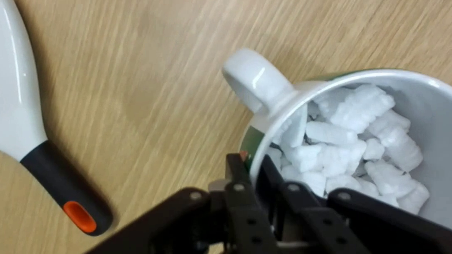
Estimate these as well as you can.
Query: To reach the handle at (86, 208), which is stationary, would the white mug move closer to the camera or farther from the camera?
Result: Farther
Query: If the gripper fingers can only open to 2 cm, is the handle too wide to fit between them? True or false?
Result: True
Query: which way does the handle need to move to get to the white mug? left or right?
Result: Right
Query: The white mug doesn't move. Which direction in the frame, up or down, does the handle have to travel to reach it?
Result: Up
